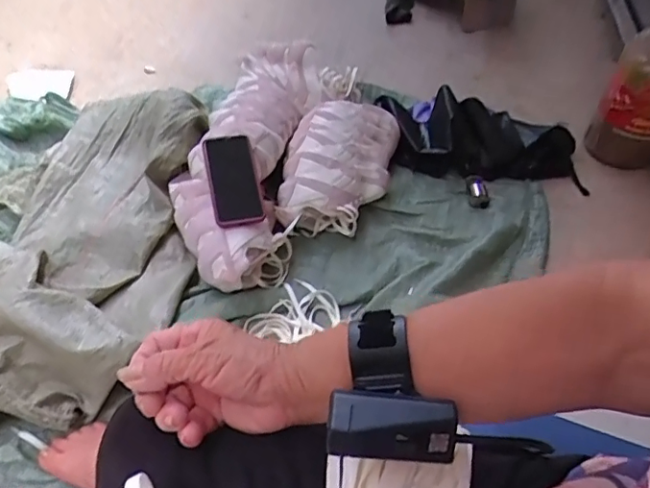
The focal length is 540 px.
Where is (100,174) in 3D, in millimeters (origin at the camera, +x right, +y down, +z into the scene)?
(-421, -130, 1007)

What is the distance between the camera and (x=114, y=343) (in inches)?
29.39

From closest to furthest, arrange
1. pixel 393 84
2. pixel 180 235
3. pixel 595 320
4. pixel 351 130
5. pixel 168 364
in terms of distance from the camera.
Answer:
pixel 595 320, pixel 168 364, pixel 180 235, pixel 351 130, pixel 393 84

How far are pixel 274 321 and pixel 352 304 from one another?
14.1 centimetres

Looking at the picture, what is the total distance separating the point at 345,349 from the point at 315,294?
596 millimetres

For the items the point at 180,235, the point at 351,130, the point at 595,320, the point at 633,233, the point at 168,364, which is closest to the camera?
the point at 595,320

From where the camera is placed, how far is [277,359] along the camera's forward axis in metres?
0.340

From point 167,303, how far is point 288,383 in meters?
0.578

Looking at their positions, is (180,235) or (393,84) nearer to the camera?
(180,235)

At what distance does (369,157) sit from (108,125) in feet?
1.686

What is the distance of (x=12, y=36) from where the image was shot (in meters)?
1.397

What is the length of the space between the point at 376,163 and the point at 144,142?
460 mm

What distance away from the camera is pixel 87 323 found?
2.506ft

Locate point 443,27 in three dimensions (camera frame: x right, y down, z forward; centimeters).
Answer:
(37.4, -68.7, 170.4)

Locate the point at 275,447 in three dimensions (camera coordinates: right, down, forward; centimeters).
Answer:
(-3.2, 13.1, 34.7)

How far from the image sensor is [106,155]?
102.9 cm

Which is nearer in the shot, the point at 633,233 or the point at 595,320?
the point at 595,320

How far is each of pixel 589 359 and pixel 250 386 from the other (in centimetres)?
19.4

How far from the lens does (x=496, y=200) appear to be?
1118 millimetres

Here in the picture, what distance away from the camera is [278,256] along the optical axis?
960mm

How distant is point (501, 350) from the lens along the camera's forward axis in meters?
0.301

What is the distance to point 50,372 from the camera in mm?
749

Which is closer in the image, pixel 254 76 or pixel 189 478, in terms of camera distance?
pixel 189 478
